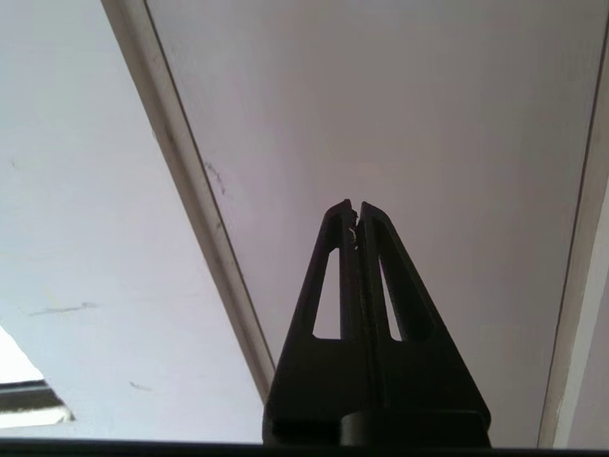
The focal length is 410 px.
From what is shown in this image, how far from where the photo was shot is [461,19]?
46.3cm

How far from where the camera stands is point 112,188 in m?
0.57

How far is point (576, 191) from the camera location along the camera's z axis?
0.55 m

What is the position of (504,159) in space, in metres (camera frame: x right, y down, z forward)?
(0.269, -0.093, 0.537)

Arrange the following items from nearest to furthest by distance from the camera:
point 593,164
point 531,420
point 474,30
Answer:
point 474,30
point 593,164
point 531,420

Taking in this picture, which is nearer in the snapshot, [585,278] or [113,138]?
[113,138]

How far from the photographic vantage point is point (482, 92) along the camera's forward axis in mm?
499

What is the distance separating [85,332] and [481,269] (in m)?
0.68

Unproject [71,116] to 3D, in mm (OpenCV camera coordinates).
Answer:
(-295, -142, 526)

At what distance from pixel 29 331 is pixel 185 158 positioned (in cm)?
45.5

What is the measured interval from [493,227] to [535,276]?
12.1 cm

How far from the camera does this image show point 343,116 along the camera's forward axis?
20.80 inches

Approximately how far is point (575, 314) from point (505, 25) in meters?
0.48

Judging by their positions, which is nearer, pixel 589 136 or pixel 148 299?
pixel 589 136

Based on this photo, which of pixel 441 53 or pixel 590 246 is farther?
pixel 590 246

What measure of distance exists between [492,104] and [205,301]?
508mm

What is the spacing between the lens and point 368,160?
554 mm

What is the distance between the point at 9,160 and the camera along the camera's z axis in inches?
22.22

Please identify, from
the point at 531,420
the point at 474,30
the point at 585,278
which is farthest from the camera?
the point at 531,420

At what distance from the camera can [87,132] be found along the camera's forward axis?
53.5 centimetres

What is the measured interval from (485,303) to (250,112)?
47.4 cm

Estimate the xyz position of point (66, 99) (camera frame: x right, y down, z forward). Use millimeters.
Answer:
(-295, -160, 516)

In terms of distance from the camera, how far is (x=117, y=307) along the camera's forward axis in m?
0.69
